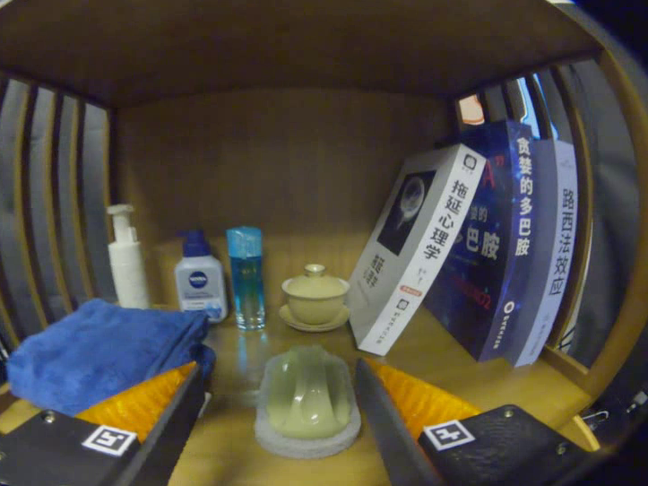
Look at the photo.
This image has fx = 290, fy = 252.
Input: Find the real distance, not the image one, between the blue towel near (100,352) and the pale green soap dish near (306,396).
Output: approximately 159 millimetres
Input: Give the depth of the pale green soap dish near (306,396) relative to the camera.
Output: approximately 158 millimetres
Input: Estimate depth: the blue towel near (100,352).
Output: approximately 159 millimetres
